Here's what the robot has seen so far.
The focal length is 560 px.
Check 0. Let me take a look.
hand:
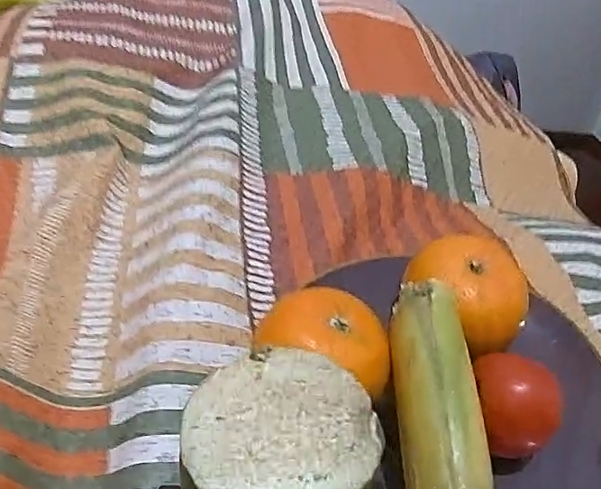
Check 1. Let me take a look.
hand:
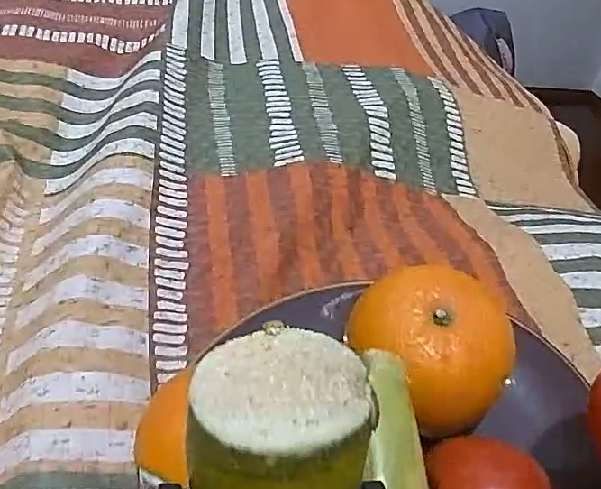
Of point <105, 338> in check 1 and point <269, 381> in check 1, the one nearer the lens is point <269, 381> in check 1.
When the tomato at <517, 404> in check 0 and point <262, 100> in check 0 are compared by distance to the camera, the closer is the tomato at <517, 404> in check 0.
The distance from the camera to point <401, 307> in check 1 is 7.6 in.
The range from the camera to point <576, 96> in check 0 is 75.6 in.
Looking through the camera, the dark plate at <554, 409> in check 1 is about 8.4 in away.
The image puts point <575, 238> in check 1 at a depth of 12.6 in.
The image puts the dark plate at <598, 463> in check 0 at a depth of 8.9 in.
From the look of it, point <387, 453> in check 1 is 5.9 in from the camera.
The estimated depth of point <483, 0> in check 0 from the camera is 58.6 in.
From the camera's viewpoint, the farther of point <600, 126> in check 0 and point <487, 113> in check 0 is point <600, 126> in check 0.
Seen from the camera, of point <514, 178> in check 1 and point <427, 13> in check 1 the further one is point <427, 13> in check 1.
